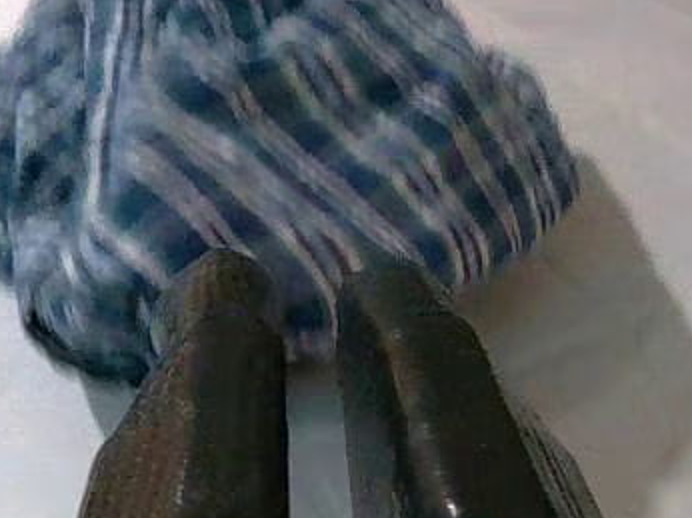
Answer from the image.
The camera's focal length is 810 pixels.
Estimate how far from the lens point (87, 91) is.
Somewhere near 0.234 meters.
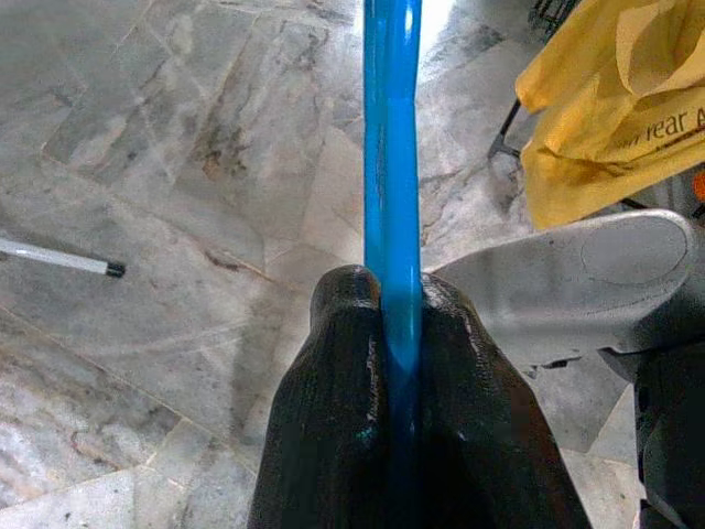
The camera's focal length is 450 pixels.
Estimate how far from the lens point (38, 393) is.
Somewhere near 0.734 meters.
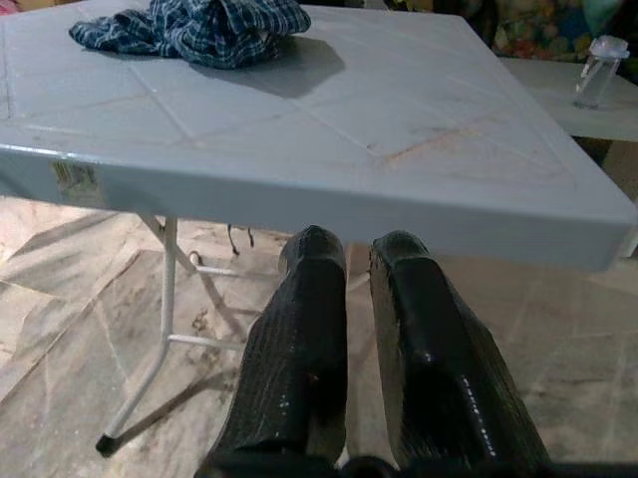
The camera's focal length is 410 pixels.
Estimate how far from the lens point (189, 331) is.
Somewhere near 1.039 meters.
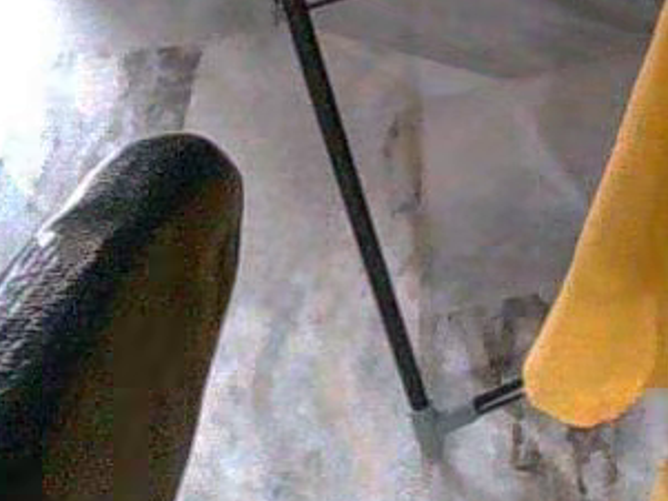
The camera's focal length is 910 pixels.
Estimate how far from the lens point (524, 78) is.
Somewhere near 1.027 meters.
